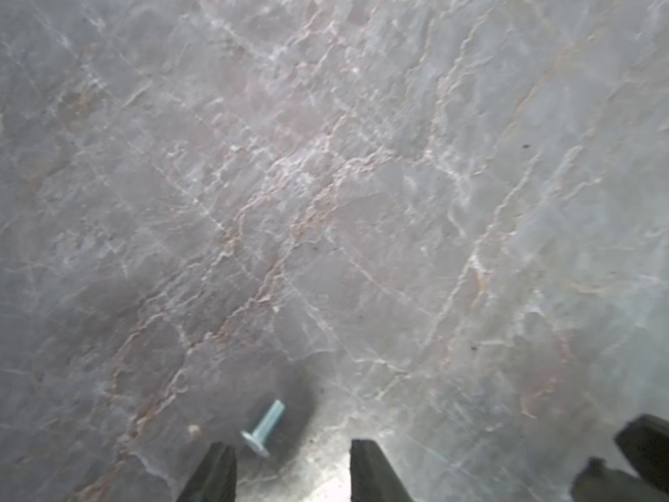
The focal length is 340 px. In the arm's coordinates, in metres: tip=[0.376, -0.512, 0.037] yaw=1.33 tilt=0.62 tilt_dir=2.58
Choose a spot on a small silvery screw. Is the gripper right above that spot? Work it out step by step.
Small silvery screw: pixel (255, 440)
Spot straight below the gripper: (276, 439)
Gap right in the image: about -0.007 m
Gap up in the image: about 0.000 m
Image right, in the arm's axes = (cos(yaw), sin(yaw)) = (cos(1.33), sin(1.33)) = (0.238, 0.971)
Image up, in the arm's axes = (-sin(yaw), cos(yaw)) = (-0.971, 0.238)
Move = gap right * image right + gap up * image up = -0.007 * (0.238, 0.971) + 0.000 * (-0.971, 0.238) = (-0.002, -0.007) m
Goal = tip + move = (0.376, -0.512) + (-0.002, -0.007) = (0.374, -0.519) m
Length of the move = sqrt((-0.002)^2 + (-0.007)^2) = 0.007 m
Lined up (within 0.02 m)? 0.007 < 0.02, so yes
